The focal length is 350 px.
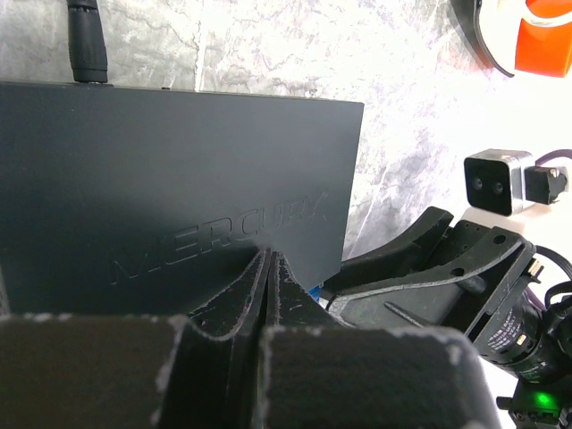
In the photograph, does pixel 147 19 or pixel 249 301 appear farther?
pixel 147 19

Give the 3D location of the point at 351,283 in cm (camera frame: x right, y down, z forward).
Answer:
(4.6, 4.6, 24.0)

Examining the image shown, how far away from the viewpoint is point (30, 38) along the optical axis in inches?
3.62

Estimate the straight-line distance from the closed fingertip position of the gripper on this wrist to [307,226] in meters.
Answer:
0.03

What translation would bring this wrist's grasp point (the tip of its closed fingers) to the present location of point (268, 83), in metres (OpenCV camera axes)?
(-0.002, -0.079, 0.012)

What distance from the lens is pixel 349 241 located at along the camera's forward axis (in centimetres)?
26.8

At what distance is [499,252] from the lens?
202 millimetres

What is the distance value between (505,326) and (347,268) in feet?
0.36

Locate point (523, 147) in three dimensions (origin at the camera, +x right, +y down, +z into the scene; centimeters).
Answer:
(41.1, -12.0, 59.5)

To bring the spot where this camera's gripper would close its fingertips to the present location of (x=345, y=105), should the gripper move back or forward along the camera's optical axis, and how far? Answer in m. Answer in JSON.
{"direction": "forward", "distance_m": 0.020}

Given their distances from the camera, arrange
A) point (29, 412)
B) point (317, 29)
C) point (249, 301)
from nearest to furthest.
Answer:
point (29, 412) → point (249, 301) → point (317, 29)

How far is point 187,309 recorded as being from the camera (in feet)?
0.42

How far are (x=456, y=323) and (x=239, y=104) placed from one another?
18.2 cm

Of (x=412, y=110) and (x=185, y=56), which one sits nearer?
(x=185, y=56)

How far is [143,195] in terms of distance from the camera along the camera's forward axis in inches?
4.01

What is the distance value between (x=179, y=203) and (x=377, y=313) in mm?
144

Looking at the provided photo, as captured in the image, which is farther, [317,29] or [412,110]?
[412,110]

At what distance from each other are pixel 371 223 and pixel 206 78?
195mm

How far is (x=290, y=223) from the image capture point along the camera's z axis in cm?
16.1

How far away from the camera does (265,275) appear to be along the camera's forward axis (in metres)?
0.11

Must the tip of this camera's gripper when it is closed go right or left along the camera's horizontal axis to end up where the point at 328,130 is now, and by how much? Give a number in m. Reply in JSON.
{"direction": "right", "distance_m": 0.026}

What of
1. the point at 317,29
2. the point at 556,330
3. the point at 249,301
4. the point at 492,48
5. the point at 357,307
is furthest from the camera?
the point at 492,48

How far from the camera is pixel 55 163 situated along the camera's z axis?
0.270 ft

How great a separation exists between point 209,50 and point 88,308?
100 millimetres

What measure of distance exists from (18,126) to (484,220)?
26.9 cm

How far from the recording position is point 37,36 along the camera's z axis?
0.09 m

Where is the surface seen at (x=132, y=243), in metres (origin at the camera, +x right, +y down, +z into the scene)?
(-0.045, 0.008, 0.104)
